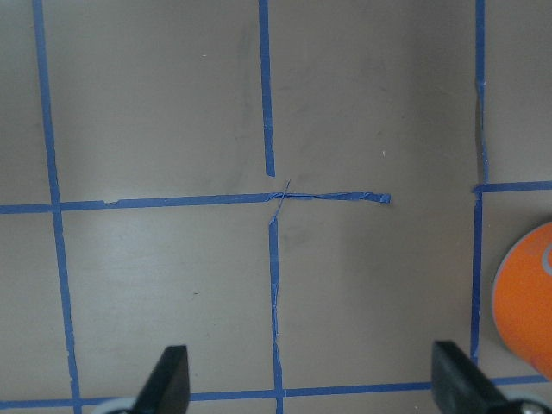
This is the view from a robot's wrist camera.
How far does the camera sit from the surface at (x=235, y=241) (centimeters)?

Approximately 46.0 cm.

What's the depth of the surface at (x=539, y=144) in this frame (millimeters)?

Approximately 452 mm.

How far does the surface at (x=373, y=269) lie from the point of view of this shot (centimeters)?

Approximately 46.5 cm.

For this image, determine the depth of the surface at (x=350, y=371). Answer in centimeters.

Approximately 47.8 cm.

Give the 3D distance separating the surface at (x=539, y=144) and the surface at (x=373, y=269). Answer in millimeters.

Approximately 235 mm.

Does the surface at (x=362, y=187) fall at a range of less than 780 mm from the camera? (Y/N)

Y.

